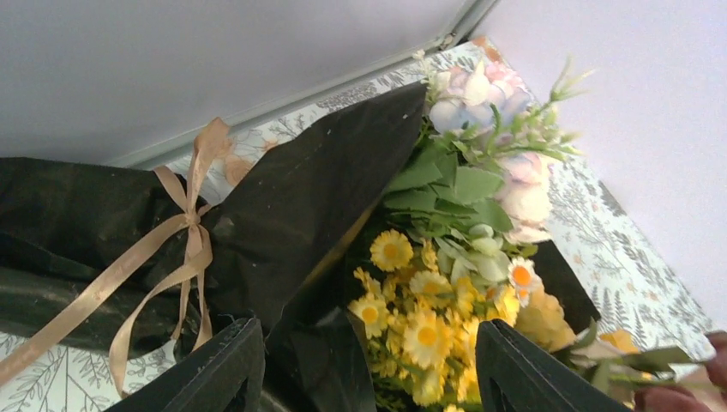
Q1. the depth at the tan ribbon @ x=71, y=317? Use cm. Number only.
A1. 18.2

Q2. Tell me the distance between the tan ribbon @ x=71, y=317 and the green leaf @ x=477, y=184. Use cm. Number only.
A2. 21.7

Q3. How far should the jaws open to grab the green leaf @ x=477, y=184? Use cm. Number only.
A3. 2.2

